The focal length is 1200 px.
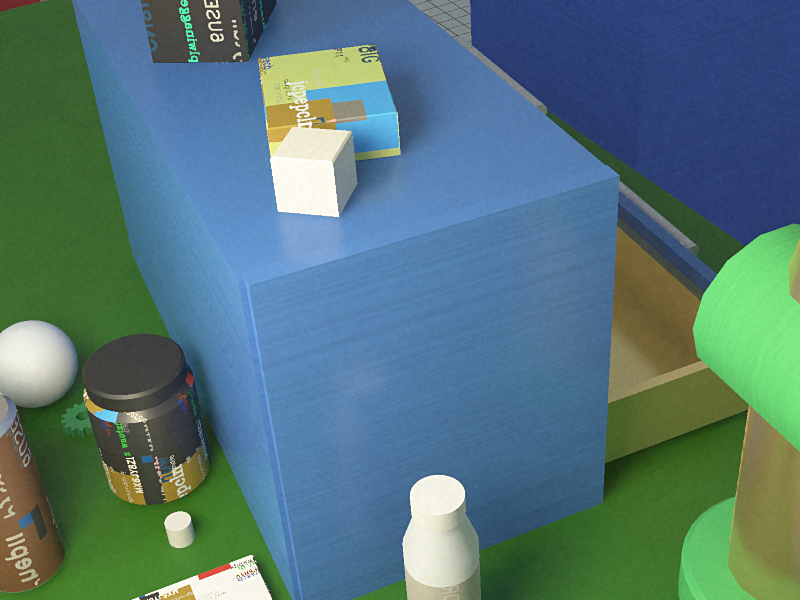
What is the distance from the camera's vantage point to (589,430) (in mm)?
760

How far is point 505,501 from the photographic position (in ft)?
2.506

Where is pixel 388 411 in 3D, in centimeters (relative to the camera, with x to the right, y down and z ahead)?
(-0.7, 6.3, 67.9)

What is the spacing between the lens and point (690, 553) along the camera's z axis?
72.1 cm

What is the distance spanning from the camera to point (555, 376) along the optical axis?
0.720m

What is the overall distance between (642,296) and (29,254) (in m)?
0.555

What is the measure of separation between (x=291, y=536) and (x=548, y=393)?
6.93 inches

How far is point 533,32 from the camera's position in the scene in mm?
2191

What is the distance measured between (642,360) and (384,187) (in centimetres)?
32.3

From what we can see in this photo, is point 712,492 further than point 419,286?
Yes

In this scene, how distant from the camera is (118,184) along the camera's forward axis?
3.341 feet

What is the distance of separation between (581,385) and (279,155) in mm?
241

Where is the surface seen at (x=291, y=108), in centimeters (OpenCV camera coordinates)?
(-6.2, -10.9, 68.2)

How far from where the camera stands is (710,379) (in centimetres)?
81.6

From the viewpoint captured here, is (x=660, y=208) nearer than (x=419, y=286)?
No

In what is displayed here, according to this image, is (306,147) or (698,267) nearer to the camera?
(306,147)

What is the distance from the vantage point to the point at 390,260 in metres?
0.621
